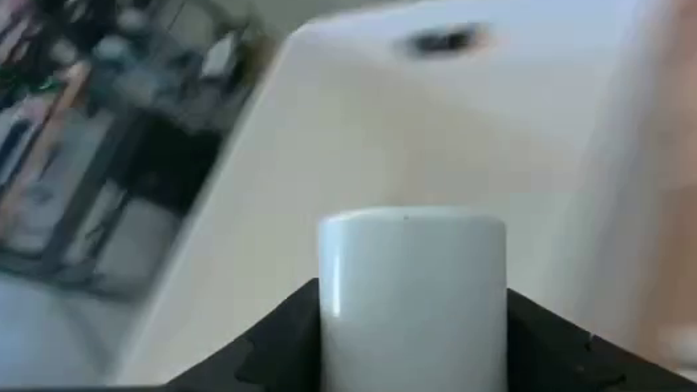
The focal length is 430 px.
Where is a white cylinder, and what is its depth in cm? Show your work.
Position in the image: (413, 328)
Edge pixels: (321, 332), (506, 332)
Span in the image = 506 - 321 = 185 px
True span ≈ 3.6 cm
Distance = focal length · true span / span in the image = 430 · 3.6 / 185 = 8.4 cm
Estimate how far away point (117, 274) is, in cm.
264.3
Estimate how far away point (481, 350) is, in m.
0.080
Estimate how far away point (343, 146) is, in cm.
41.5
